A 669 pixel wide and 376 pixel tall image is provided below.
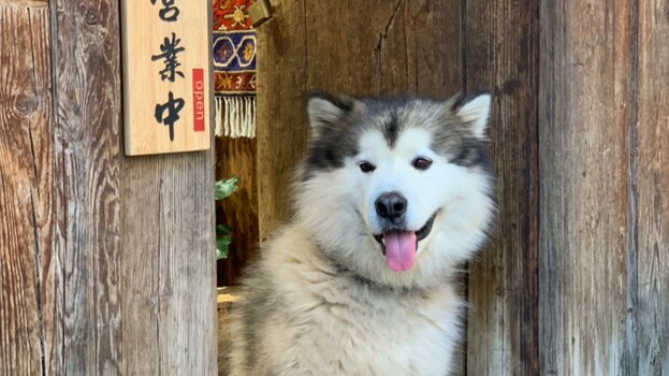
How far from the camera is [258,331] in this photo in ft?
11.0

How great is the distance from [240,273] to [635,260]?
3.34 m

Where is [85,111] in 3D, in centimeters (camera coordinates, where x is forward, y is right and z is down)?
(239, -62, -19)

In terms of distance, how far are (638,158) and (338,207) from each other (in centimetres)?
127

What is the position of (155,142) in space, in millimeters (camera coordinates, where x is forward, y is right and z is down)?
(2516, -469, -119)

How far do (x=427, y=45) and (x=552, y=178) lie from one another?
0.78 meters

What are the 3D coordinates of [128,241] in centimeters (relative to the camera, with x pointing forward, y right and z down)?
(253, -54, 14)

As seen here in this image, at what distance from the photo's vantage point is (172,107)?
252 cm

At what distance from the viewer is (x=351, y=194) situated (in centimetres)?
327

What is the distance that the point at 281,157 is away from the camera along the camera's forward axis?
481 cm

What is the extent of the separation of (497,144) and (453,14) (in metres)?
0.54

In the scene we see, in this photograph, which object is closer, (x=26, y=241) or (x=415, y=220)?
(x=26, y=241)

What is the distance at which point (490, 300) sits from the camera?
3.62 m

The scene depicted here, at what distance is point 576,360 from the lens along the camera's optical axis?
3.54 meters

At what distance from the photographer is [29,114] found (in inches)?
89.9

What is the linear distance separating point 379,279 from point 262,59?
1.96 meters

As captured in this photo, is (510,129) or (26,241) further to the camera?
(510,129)

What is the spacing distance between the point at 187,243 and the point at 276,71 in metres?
2.24

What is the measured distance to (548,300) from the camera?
3.48 meters

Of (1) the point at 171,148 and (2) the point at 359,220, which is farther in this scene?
(2) the point at 359,220

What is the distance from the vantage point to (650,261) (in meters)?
3.85
